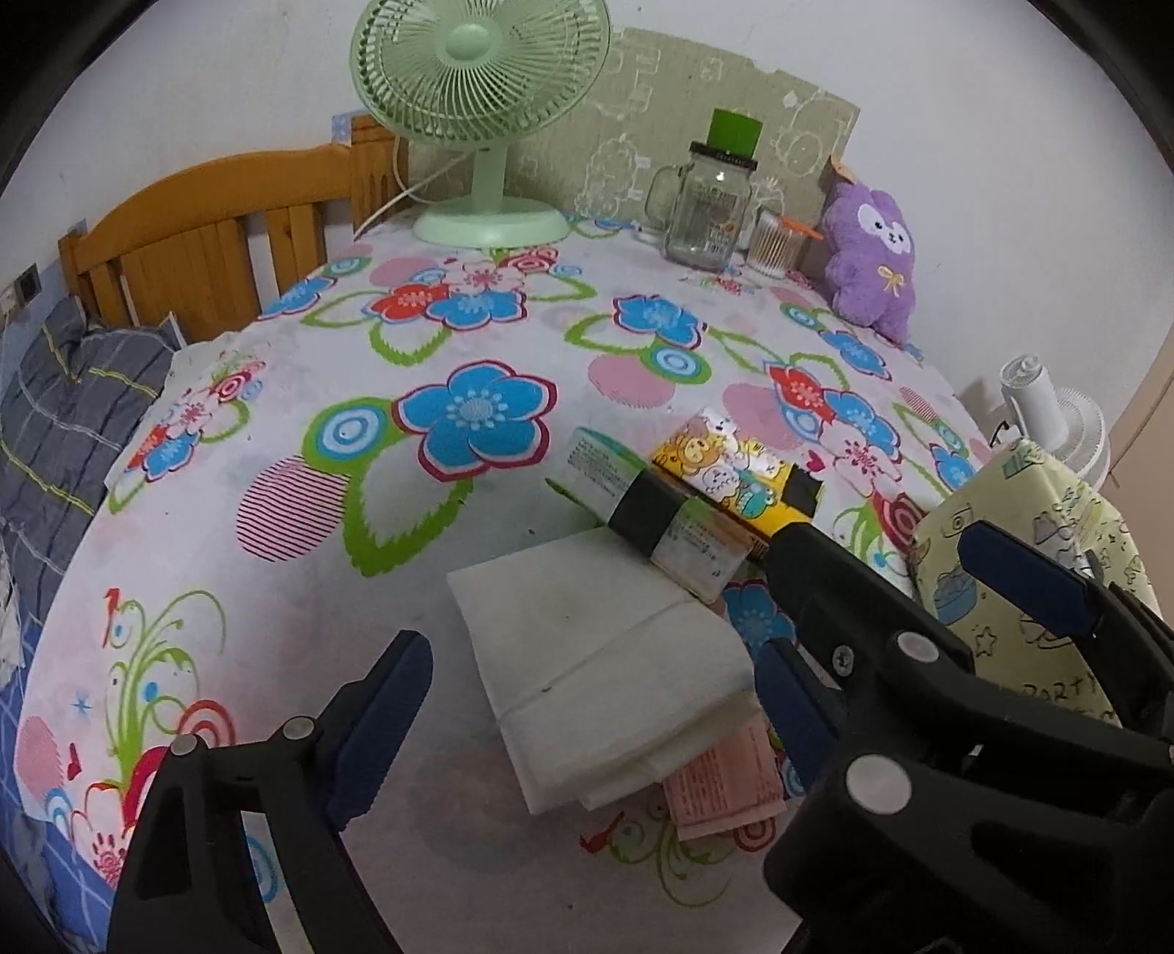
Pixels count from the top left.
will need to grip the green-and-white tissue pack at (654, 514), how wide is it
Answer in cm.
2.6 cm.
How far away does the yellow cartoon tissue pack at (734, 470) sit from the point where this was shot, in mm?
191 mm.
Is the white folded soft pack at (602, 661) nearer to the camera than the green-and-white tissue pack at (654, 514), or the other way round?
The white folded soft pack.
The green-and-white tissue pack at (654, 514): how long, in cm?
6.9 cm.
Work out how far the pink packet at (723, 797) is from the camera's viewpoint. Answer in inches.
4.8 in.
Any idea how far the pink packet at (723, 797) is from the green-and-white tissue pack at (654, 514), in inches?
3.8 in.
